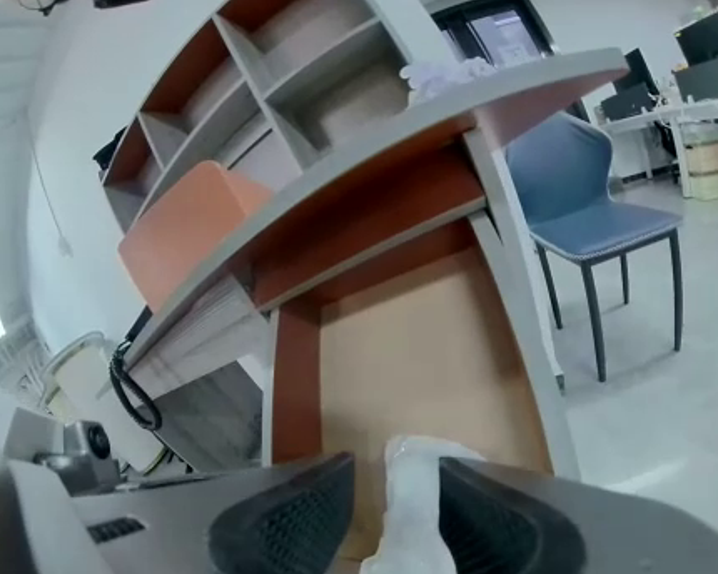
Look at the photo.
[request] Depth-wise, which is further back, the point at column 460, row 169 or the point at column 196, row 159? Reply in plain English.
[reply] Of the point at column 460, row 169 and the point at column 196, row 159, the one with the larger depth is the point at column 196, row 159.
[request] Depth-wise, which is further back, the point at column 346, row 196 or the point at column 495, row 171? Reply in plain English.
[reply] Of the point at column 346, row 196 and the point at column 495, row 171, the one with the larger depth is the point at column 346, row 196.
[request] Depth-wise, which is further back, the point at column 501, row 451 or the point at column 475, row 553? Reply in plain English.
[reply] Of the point at column 501, row 451 and the point at column 475, row 553, the one with the larger depth is the point at column 501, row 451.
